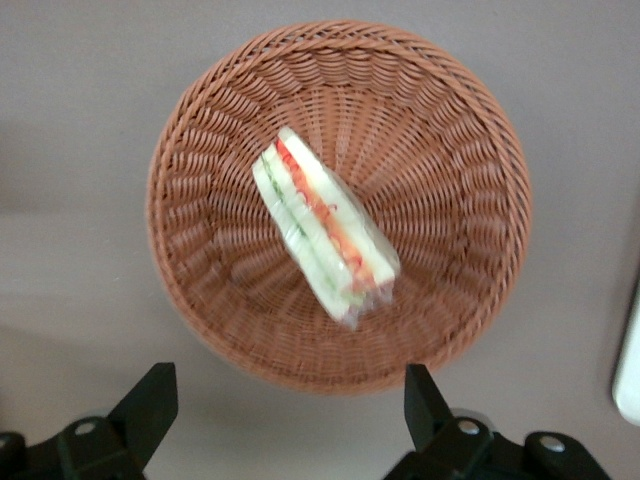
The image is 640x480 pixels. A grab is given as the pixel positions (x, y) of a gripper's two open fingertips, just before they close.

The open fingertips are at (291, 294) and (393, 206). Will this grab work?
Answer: Yes

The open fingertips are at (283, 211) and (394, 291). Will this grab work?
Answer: No

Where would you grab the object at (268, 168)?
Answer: [[290, 273], [375, 206]]

